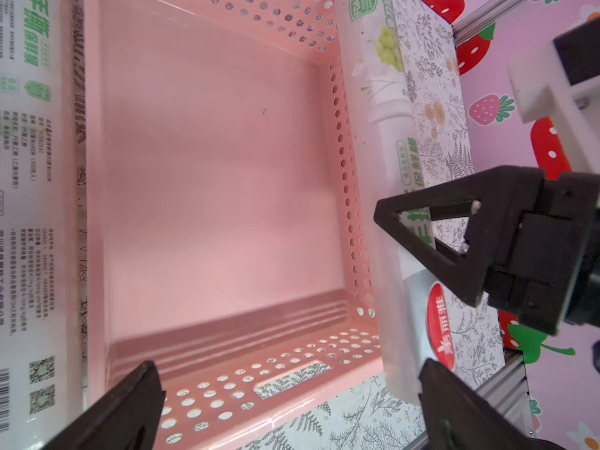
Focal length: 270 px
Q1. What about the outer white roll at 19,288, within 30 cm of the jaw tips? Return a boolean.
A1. True

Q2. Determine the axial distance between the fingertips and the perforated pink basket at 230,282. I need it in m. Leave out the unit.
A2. 0.134

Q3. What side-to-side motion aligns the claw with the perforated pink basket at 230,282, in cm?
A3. left by 6.0

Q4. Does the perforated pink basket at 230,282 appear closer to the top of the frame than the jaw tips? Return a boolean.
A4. True

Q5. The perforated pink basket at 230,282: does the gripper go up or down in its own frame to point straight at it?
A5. down

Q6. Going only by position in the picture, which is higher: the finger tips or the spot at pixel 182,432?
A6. The finger tips

